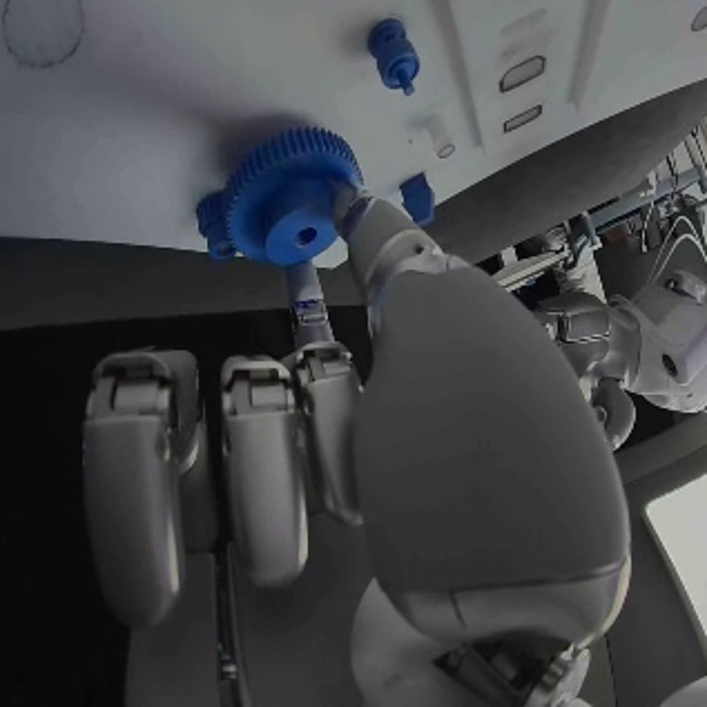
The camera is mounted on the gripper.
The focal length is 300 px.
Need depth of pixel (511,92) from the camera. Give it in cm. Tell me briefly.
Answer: 10.7 cm or so.
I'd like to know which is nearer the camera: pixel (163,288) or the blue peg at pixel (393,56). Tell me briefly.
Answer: Should be the blue peg at pixel (393,56).
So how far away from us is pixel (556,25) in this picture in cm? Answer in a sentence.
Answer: Pixel (556,25) sits about 7.0 cm away.
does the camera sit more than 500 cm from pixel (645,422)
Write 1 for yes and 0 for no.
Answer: 0
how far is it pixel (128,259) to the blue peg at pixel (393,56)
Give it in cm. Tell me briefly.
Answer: ~17.0 cm
